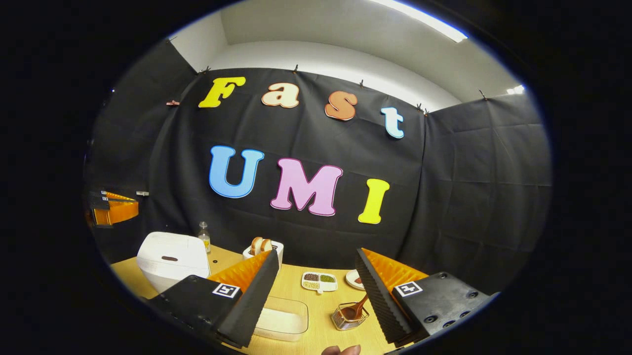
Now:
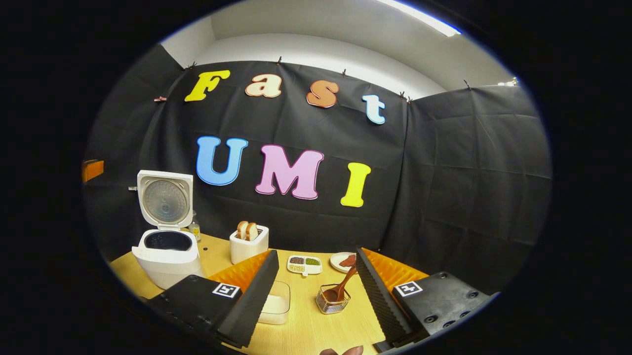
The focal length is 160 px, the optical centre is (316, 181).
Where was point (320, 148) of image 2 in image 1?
[338, 163]
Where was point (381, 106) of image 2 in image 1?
[399, 119]
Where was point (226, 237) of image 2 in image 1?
[238, 252]
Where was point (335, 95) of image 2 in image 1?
[354, 107]
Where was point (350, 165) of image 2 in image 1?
[369, 182]
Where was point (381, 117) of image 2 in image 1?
[400, 131]
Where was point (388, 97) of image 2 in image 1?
[405, 109]
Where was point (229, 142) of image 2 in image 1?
[244, 153]
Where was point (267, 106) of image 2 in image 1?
[284, 117]
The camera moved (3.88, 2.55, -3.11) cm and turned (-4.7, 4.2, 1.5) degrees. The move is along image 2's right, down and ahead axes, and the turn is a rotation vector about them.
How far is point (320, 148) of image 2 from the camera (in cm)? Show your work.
Same point in image 1: (338, 163)
Lens distortion: small
Without the rotation = (338, 163) rotated by (4.7, -4.2, -1.5) degrees = (326, 149)
Parallax in x = 326 - 320 = 6 px, too small to triangulate
Estimated depth ≈ 93.4 cm
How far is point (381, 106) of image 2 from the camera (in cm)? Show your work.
Same point in image 1: (399, 119)
Lens distortion: too large to triangulate
Estimated depth ≈ 104.0 cm
